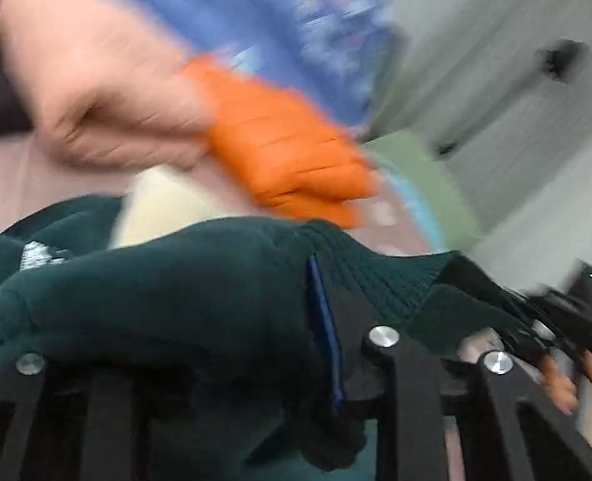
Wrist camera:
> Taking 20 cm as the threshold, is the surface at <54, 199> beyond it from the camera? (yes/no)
yes
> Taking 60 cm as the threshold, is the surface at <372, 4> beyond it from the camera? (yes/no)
yes
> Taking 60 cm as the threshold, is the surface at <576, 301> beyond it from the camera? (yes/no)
no
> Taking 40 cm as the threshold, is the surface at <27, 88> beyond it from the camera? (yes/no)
no
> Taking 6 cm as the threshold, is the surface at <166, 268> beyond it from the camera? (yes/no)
yes
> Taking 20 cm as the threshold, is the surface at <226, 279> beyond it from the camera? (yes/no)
no
